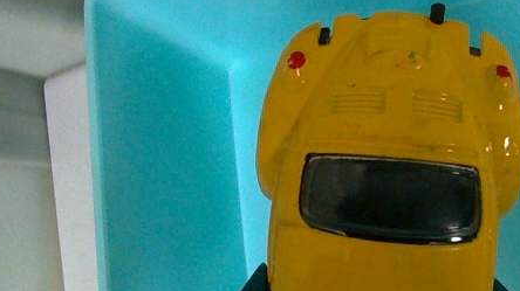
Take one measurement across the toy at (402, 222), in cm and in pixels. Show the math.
Physical size ≈ 3.5 cm
Opposite edges: (271, 222), (498, 222)
Size in the image = 498 - 271 = 227 px
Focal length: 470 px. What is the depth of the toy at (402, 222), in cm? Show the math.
Depth = focal length · physical size / size in the image = 470 · 3.5 / 227 = 7.2 cm
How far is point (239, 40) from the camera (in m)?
0.264
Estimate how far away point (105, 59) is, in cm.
20.6
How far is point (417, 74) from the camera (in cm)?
7.4
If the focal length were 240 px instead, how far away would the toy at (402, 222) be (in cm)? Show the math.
Depth = focal length · physical size / size in the image = 240 · 3.5 / 227 = 3.7 cm
